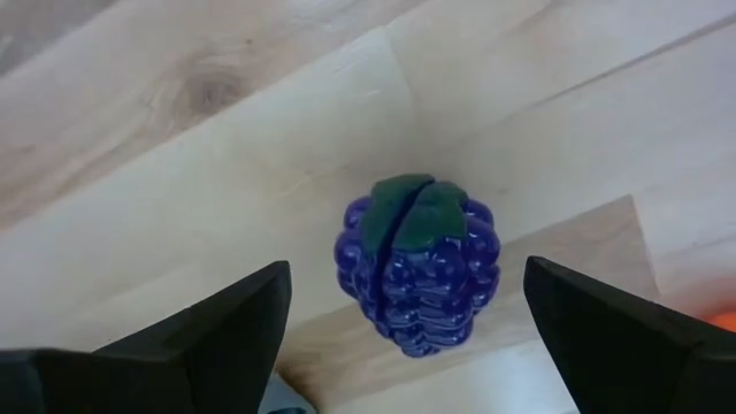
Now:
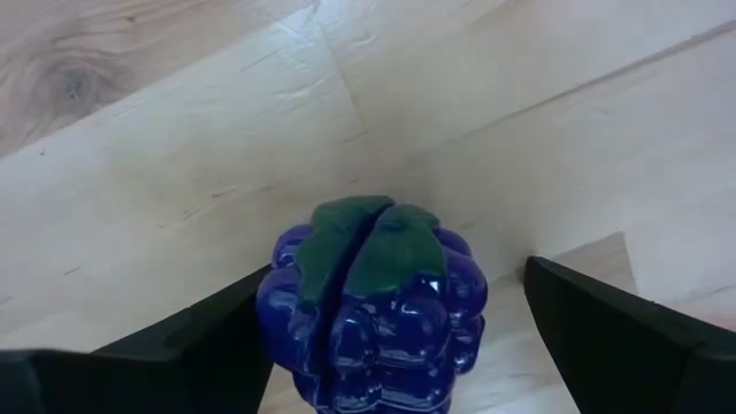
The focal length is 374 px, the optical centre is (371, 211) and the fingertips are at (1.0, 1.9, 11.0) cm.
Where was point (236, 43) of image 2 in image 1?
[325, 55]
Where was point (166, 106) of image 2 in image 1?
[272, 105]
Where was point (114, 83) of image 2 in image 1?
[236, 89]
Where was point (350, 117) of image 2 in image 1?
[409, 112]
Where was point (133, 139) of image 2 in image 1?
[248, 131]
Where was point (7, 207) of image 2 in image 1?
[155, 184]
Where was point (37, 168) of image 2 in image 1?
[177, 155]
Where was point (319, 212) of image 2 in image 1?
[376, 188]
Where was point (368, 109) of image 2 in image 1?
[423, 104]
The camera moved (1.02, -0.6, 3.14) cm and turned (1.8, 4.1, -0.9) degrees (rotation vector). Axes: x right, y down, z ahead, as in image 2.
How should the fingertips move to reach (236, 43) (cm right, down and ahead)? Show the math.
Match in image 1: (325, 55)
Lens distortion: small
Without the rotation = (325, 55) rotated by (-1.8, -4.1, 0.9) degrees = (301, 66)
Shift in x = 301 − 236 = 65 px
Pixels from centre = 301 − 371 = -70 px
Depth = (focal length × move right − pixels from centre × move ahead) ÷ shift = (374 × 1.02 − (-70) × 3.14) ÷ 65 = (381.48 − (-219.8)) ÷ 65 = 601.28 ÷ 65 = 9.3 cm
Right of the camera = (x − centre x) × depth ÷ focal length = (236 − 371) × 9.3 ÷ 374 = -3.4 cm
Down from the camera = (y − centre y) × depth ÷ focal length = (43 − 211) × 9.3 ÷ 374 = -4.2 cm
From the fingertips = (right, down, depth) − fingertips = (-3.4, -4.2, 9.3) − (1.0, 1.9, 11.0) = (-4.4, -6.1, -1.7) cm
Between the fingers? no
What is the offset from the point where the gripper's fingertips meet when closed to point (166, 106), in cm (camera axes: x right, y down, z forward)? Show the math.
Match in image 1: (272, 105)
Lens distortion: small
Without the rotation = (272, 105) rotated by (-1.8, -4.1, 0.9) degrees = (245, 114)
Shift in x = 245 − 166 = 79 px
Pixels from centre = 245 − 371 = -126 px
Depth = (focal length × move right − pixels from centre × move ahead) ÷ shift = (374 × 1.02 − (-126) × 3.14) ÷ 79 = (381.48 − (-395.64)) ÷ 79 = 777.12 ÷ 79 = 9.8 cm
Right of the camera = (x − centre x) × depth ÷ focal length = (166 − 371) × 9.8 ÷ 374 = -5.4 cm
Down from the camera = (y − centre y) × depth ÷ focal length = (106 − 211) × 9.8 ÷ 374 = -2.8 cm
From the fingertips = (right, down, depth) − fingertips = (-5.4, -2.8, 9.8) − (1.0, 1.9, 11.0) = (-6.4, -4.7, -1.2) cm
Between the fingers? no
